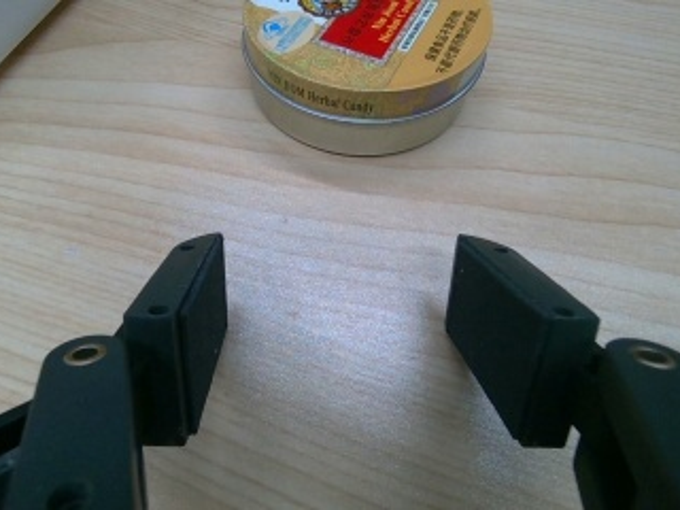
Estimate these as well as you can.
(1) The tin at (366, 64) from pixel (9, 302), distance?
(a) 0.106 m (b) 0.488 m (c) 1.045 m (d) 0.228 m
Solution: a
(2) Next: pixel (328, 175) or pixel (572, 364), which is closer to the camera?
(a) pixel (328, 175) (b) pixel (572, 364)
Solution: b
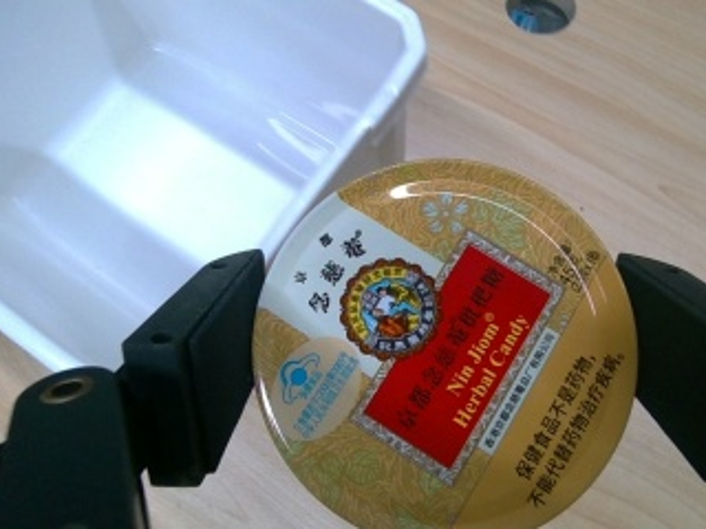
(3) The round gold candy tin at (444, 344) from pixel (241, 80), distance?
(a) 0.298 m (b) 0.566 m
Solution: a
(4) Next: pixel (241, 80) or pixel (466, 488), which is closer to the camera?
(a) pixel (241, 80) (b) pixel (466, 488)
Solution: b
